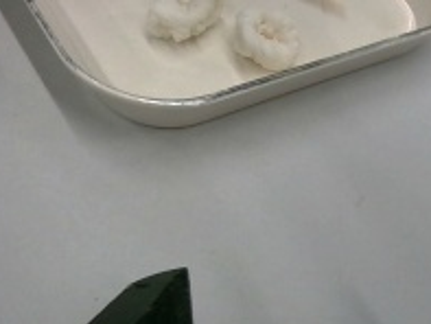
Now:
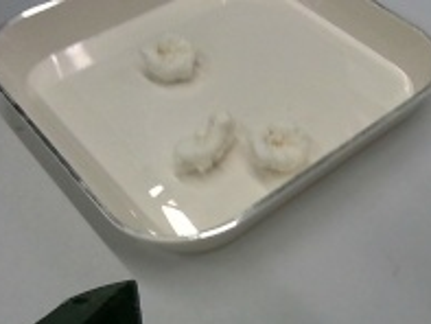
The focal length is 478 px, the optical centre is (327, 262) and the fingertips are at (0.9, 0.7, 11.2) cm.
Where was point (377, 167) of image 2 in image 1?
[363, 93]
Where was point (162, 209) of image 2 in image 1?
[120, 64]
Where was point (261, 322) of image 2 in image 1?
[209, 216]
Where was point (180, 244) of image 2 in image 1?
[136, 103]
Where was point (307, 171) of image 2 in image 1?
[294, 68]
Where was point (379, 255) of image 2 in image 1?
[347, 180]
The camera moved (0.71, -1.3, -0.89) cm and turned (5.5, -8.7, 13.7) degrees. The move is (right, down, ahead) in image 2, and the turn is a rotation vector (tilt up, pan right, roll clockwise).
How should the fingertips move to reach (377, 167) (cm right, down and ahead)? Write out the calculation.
In image 1: (363, 93)
Lens distortion: small
With the camera's turn undone = (363, 93) rotated by (-5.5, 8.7, -13.7) degrees = (399, 128)
Parallax in y = 128 - 167 = -39 px
Pixels from centre = 128 - 262 = -134 px
Depth = (focal length * move down - pixels from centre * move ahead) / parallax = (478 * (-1.3) - (-134) * (-0.89)) / (-39) = (-621.4 - 119.26) / (-39) = -740.66 / (-39) = 19.0 cm
Right of the camera = (x - centre x) * depth / focal length = (377 - 327) * 19.0 / 478 = 2.0 cm
Down from the camera = (y - centre y) * depth / focal length = (167 - 262) * 19.0 / 478 = -3.8 cm
From the fingertips = (right, down, depth) - fingertips = (2.0, -3.8, 19.0) - (0.9, 0.7, 11.2) = (1.1, -4.5, 7.8) cm
Between the fingers? no
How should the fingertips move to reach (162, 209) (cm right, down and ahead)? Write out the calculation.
In image 1: (120, 64)
Lens distortion: small
With the camera's turn undone = (120, 64) rotated by (-5.5, 8.7, -13.7) degrees = (174, 166)
Parallax in y = 166 - 209 = -43 px
Pixels from centre = 166 - 262 = -96 px
Depth = (focal length * move down - pixels from centre * move ahead) / parallax = (478 * (-1.3) - (-96) * (-0.89)) / (-43) = (-621.4 - 85.44) / (-43) = -706.84 / (-43) = 16.4 cm
Right of the camera = (x - centre x) * depth / focal length = (162 - 327) * 16.4 / 478 = -5.7 cm
Down from the camera = (y - centre y) * depth / focal length = (209 - 262) * 16.4 / 478 = -1.8 cm
From the fingertips = (right, down, depth) - fingertips = (-5.7, -1.8, 16.4) - (0.9, 0.7, 11.2) = (-6.6, -2.5, 5.2) cm
Between the fingers? no
